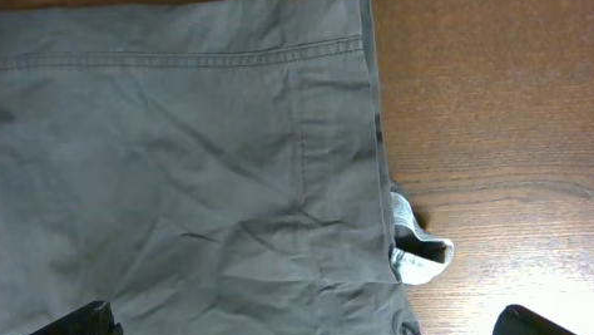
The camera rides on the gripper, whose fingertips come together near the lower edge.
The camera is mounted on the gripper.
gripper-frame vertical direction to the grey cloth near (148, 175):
down
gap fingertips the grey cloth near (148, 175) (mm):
274
